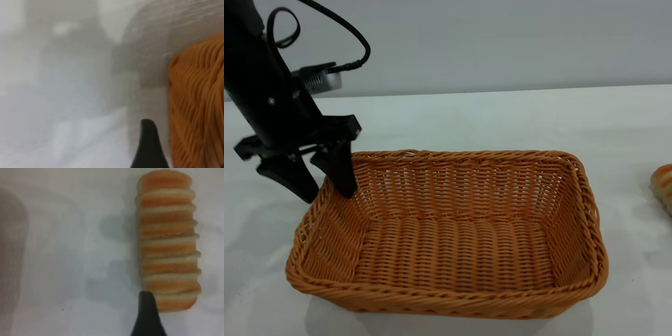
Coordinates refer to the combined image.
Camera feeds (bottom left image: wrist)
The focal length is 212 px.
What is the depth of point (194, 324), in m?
0.258
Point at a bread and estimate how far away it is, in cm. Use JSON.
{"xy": [168, 238], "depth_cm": 21.1}
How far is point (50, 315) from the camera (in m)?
0.242
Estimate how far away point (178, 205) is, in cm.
21.2
